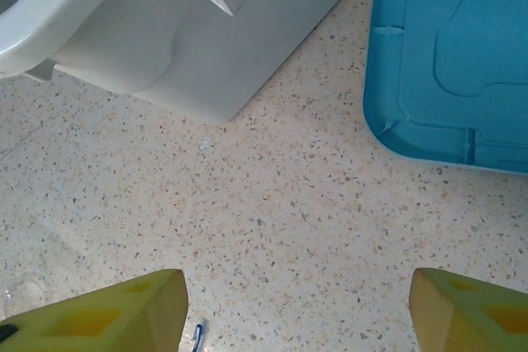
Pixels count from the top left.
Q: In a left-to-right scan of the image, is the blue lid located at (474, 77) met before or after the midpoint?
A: after
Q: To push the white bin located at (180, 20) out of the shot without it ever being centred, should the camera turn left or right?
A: right
